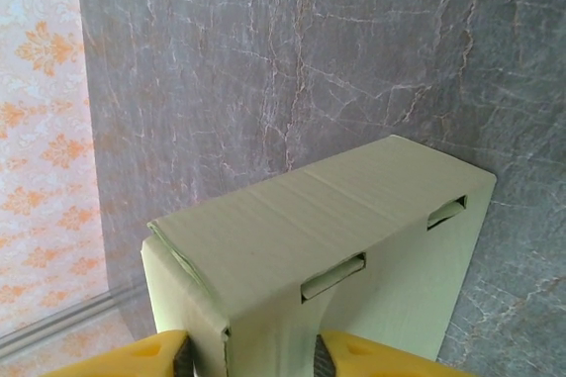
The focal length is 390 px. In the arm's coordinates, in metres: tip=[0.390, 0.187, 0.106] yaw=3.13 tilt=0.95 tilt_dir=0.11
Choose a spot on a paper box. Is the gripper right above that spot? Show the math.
Paper box: pixel (330, 235)
Spot straight below the gripper: (254, 347)
Offset right in the image ≈ -0.001 m
Offset up in the image ≈ 0.023 m
Image right, in the arm's axes = (cos(yaw), sin(yaw)) = (cos(3.13), sin(3.13)) = (-1.000, 0.012)
Image up, in the arm's axes = (-sin(yaw), cos(yaw)) = (-0.012, -1.000)
Move = offset right × image right + offset up × image up = -0.001 × (-1.000, 0.012) + 0.023 × (-0.012, -1.000) = (0.001, -0.023) m
New position = tip + move = (0.390, 0.187) + (0.001, -0.023) = (0.391, 0.164) m
Distance to move = √(0.001² + (-0.023)²) = 0.023 m
Lined up (within 0.02 m)? 0.023 ≥ 0.02, so no
